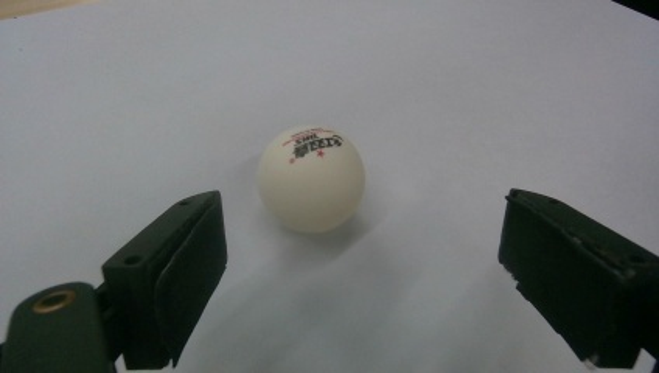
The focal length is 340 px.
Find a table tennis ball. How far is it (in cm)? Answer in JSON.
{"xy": [311, 179], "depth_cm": 10.8}
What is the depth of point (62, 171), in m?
0.141
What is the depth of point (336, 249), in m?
0.130
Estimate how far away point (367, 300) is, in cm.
11.9
